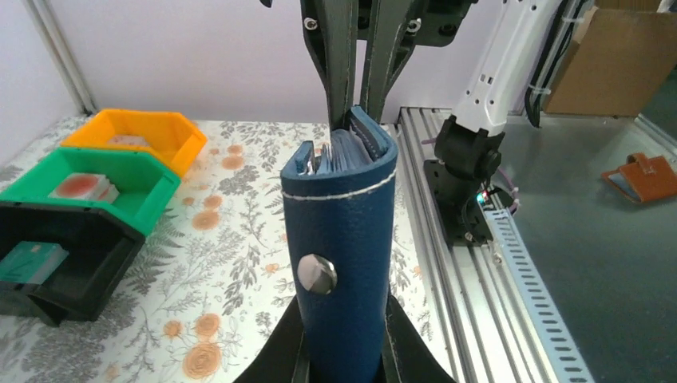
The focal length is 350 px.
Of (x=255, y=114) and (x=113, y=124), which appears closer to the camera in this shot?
(x=113, y=124)

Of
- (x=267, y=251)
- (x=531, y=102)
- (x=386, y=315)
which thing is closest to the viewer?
(x=386, y=315)

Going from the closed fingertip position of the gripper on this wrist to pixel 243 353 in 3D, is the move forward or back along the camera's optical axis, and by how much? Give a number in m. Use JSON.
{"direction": "forward", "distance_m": 0.289}

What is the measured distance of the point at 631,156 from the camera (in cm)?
61.8

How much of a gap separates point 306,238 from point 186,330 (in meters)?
0.411

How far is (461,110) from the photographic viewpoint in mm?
469

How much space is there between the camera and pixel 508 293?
0.450m

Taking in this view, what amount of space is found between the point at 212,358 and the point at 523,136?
714 millimetres

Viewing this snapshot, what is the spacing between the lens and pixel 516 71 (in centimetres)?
41.0

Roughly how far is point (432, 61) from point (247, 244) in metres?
0.543

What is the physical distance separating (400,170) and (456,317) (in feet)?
0.965

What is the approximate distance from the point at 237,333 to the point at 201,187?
0.908ft

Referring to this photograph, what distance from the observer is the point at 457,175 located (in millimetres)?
523

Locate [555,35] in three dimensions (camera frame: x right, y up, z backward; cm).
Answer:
(43.1, 31.0, -68.3)

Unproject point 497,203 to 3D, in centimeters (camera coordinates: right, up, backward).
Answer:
(26.2, -2.1, -57.1)

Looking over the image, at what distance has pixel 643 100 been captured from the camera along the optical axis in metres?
0.793

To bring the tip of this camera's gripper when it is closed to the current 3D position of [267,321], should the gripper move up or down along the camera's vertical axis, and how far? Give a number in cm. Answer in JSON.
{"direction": "down", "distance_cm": 12.2}

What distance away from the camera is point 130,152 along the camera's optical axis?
20.46 inches

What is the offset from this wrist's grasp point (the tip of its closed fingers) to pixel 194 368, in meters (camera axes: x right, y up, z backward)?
(-0.159, -0.157, -0.274)

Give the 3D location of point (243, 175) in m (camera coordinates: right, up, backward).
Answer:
(-0.171, 0.026, -0.610)

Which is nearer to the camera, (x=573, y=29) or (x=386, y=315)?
(x=386, y=315)

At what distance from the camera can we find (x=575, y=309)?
43.8cm

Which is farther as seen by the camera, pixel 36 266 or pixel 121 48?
pixel 121 48

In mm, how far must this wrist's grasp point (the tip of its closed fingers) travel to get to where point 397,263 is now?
403

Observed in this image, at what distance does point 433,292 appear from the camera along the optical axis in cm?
45.1

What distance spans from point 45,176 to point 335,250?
1.998 feet

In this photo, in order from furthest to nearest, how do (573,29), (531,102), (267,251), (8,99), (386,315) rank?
(531,102) > (573,29) > (8,99) > (267,251) > (386,315)
